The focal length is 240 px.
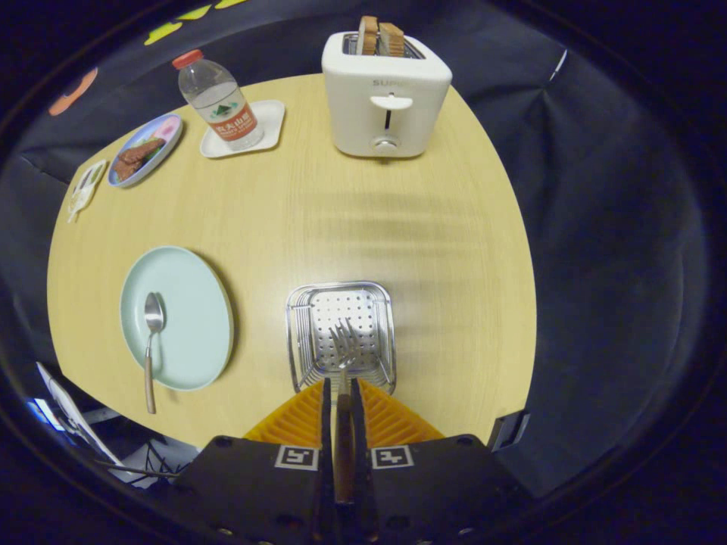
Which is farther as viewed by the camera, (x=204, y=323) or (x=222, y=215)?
(x=222, y=215)

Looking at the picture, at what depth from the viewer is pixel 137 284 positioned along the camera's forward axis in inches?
9.10

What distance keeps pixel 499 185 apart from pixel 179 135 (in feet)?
1.811

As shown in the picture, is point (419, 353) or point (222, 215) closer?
point (419, 353)

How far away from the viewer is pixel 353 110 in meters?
0.186

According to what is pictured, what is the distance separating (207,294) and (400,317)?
0.225 metres

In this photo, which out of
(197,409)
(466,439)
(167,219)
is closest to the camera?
(466,439)

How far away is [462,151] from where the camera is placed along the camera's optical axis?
302mm

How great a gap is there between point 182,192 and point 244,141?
0.423 ft

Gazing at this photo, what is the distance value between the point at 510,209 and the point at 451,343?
22.3 cm

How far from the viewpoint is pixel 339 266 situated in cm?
26.3

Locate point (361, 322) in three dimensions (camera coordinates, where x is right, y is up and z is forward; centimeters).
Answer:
(-0.2, -6.0, 25.0)

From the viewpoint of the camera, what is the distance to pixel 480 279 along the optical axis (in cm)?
26.4

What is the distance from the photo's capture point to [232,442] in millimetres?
56

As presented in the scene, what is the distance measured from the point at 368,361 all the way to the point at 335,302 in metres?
0.081

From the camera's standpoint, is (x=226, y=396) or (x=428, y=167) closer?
(x=226, y=396)

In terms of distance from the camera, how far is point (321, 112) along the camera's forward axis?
11.87 inches

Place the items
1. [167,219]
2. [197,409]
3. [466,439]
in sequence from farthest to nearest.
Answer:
1. [167,219]
2. [197,409]
3. [466,439]

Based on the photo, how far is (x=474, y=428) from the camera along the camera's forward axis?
0.743 feet

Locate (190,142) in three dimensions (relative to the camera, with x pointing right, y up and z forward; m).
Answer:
(-0.298, 0.270, 0.285)

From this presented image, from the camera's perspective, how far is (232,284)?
0.838 ft

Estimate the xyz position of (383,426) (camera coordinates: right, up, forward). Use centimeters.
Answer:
(1.0, -7.5, 8.4)

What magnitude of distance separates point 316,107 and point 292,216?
0.236 m
